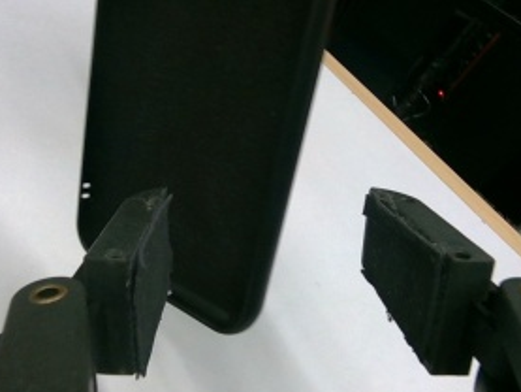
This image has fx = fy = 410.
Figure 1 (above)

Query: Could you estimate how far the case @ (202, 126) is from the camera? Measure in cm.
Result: around 12.2 centimeters
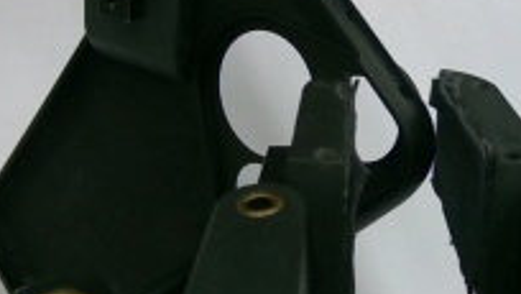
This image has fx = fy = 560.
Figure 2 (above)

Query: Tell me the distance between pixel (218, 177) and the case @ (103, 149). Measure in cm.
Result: around 3.8 centimeters
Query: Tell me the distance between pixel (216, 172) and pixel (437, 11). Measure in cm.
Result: around 26.9 centimeters
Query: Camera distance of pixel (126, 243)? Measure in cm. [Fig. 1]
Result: around 6.9 centimeters
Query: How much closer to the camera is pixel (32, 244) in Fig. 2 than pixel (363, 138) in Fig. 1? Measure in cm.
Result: 22.0 centimeters
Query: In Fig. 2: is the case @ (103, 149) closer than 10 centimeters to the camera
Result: nope
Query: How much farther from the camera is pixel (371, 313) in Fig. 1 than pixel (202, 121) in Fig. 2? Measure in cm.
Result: 12.5 centimeters
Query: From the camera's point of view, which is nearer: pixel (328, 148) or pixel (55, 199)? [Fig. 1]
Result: pixel (55, 199)
